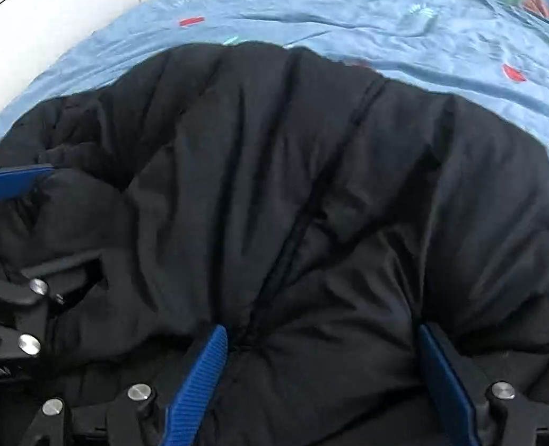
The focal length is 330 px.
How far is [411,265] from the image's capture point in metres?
0.104

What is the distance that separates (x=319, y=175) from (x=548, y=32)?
82.0cm

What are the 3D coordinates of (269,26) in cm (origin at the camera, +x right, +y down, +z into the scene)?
(-1.6, -28.5, 41.4)

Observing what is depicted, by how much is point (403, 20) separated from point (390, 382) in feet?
1.751

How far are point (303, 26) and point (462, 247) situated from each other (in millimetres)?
423

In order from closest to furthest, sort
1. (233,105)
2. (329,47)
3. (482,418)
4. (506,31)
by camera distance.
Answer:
(482,418) → (233,105) → (329,47) → (506,31)

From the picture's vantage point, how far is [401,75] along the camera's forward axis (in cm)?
31.6

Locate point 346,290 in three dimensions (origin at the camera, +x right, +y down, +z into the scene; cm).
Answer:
(2.4, 2.2, 10.5)

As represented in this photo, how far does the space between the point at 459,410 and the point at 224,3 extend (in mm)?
665

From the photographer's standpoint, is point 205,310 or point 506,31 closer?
point 205,310

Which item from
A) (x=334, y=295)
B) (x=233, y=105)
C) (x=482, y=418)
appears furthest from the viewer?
(x=233, y=105)

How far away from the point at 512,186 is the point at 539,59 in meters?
0.501

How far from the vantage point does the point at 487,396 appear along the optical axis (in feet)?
0.194

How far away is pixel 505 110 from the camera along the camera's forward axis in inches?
10.49

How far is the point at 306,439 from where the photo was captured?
0.089 meters

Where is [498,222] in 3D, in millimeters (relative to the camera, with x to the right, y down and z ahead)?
(81, -1, 99)

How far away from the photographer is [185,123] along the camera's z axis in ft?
0.430

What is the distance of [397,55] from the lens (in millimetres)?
341

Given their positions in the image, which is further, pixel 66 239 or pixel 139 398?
pixel 66 239

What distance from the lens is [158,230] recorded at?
0.121 meters

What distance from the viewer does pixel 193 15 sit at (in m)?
0.488

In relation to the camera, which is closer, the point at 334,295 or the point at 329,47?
the point at 334,295

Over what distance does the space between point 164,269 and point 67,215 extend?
0.156 feet
